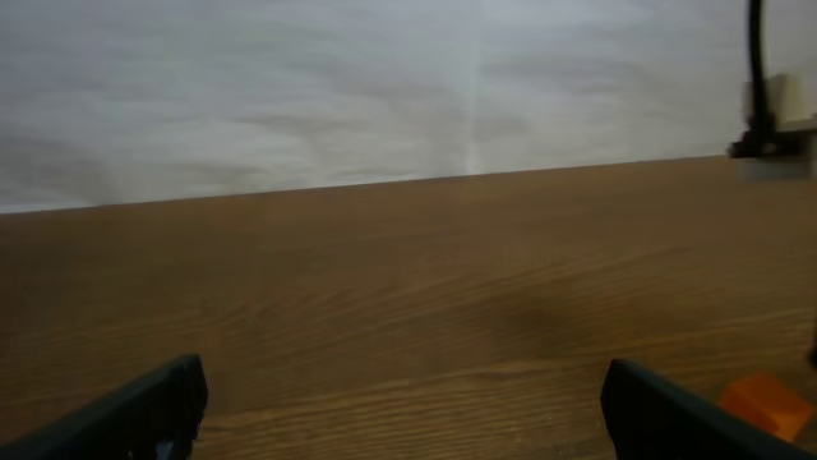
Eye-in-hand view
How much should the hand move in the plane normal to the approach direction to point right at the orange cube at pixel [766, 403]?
0.191 metres right, 0.107 metres down

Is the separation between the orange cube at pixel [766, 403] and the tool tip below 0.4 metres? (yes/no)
Yes

